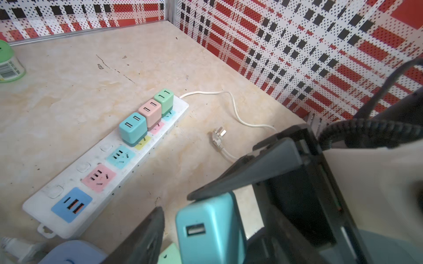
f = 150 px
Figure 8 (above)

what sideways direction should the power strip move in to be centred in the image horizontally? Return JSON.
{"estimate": "right"}
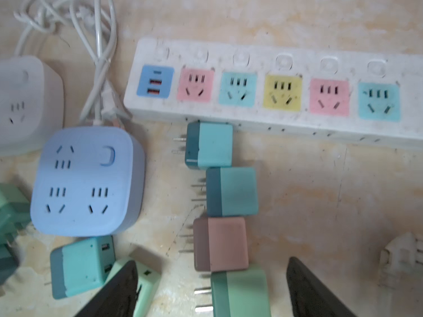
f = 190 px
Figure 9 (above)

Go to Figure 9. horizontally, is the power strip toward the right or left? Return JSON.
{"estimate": "right"}
